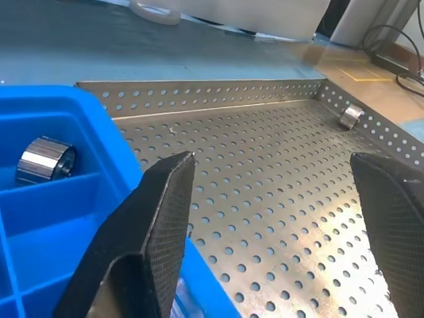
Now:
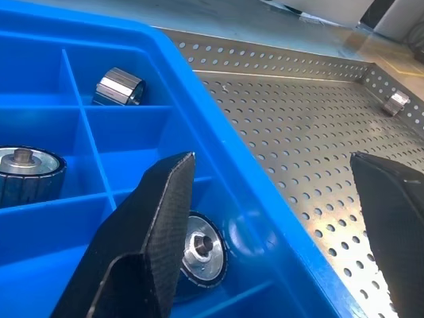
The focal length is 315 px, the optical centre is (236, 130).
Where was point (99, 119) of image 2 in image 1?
[16, 202]
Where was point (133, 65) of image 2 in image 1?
[61, 130]
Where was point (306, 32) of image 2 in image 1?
[261, 53]
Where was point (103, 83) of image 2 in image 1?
[24, 158]
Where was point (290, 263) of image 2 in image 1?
out of view
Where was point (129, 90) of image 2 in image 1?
[54, 161]
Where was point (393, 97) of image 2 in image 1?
[347, 111]
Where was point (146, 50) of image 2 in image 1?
[72, 114]
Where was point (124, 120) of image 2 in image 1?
[48, 196]
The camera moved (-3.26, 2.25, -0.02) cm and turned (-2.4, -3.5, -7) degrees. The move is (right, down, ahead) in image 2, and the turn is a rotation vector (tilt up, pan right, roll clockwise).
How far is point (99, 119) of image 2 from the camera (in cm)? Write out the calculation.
Match in image 1: (16, 202)
Lens distortion: small
Corrected for the turn = (16, 202) rotated by (2.4, 3.5, 7) degrees = (39, 161)
Disparity in x = 39 - 99 = -60 px
Pixels from centre = 39 - 236 = -197 px
Depth = (focal length × move right - pixels from centre × move ahead) / disparity = (315 × (-3.26) - (-197) × (-0.02)) / (-60) = (-1026.9 - 3.94) / (-60) = -1030.84 / (-60) = 17.2 cm
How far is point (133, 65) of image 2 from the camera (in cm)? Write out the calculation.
Match in image 1: (61, 130)
Lens distortion: small
Corrected for the turn = (61, 130) rotated by (2.4, 3.5, 7) degrees = (87, 97)
Disparity in x = 87 - 133 = -46 px
Pixels from centre = 87 - 236 = -149 px
Depth = (focal length × move right - pixels from centre × move ahead) / disparity = (315 × (-3.26) - (-149) × (-0.02)) / (-46) = (-1026.9 - 2.98) / (-46) = -1029.88 / (-46) = 22.4 cm
